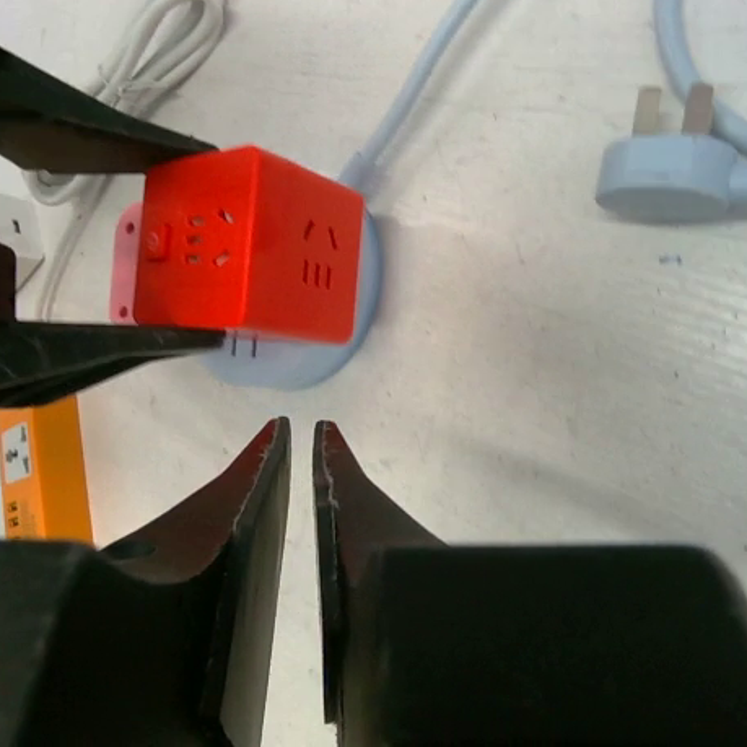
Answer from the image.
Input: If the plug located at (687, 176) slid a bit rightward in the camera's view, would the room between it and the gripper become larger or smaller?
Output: larger
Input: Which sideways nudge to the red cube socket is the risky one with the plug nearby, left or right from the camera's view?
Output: right
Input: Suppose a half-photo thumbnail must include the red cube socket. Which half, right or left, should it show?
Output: left
